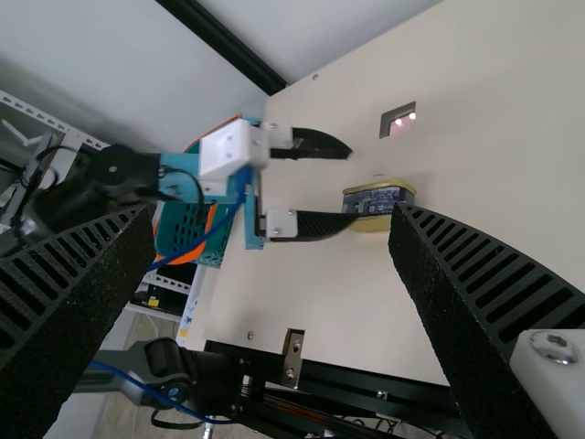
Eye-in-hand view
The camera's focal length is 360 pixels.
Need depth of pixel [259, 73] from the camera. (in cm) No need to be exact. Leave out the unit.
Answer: 86
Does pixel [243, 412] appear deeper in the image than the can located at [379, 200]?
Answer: yes
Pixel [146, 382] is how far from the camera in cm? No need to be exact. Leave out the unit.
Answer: 46
